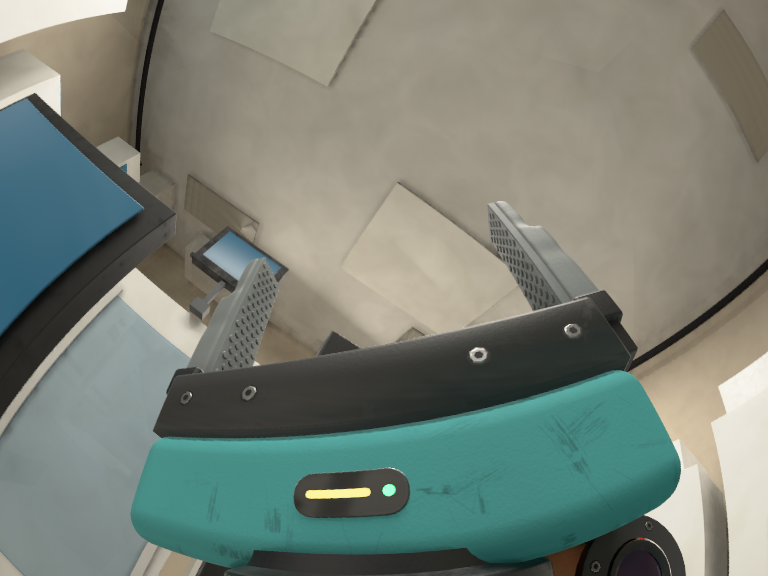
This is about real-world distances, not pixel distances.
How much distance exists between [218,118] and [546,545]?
8.941ft

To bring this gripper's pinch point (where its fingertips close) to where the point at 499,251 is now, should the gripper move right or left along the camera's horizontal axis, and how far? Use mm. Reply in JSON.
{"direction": "right", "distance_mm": 56}

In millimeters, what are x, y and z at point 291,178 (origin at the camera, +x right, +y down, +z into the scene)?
(-681, -806, 2183)

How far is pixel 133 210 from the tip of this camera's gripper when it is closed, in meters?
0.321

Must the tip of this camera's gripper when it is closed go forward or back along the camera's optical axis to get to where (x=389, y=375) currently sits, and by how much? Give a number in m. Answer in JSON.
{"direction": "back", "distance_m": 0.090}

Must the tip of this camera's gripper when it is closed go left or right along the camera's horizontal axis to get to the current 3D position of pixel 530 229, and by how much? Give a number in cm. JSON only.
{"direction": "right", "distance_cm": 6.0}

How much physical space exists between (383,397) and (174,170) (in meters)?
3.336

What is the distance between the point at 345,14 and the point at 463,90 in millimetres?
816

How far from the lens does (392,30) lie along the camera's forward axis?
1.362 meters

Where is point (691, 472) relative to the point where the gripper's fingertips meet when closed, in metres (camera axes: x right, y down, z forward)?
(1.231, 0.756, 0.529)

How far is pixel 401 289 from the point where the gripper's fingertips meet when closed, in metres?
2.343

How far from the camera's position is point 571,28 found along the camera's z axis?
1053 mm

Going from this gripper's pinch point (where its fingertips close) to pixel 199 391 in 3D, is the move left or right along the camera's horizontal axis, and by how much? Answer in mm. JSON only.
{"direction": "left", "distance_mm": 43}

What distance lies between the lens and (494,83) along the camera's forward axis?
4.615ft

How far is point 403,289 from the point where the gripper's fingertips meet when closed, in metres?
2.338

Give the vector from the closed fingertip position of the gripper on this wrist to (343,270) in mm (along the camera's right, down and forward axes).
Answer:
(-329, -124, 2447)

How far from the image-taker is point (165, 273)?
3.017 m

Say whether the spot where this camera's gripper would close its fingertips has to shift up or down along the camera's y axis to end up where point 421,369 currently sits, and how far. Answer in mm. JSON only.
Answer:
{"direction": "down", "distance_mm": 36}

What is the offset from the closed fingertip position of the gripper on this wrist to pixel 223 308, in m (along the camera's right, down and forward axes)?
(-0.063, 0.028, -0.030)

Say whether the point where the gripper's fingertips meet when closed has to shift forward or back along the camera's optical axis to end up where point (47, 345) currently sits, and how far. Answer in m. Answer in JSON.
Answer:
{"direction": "forward", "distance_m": 0.029}
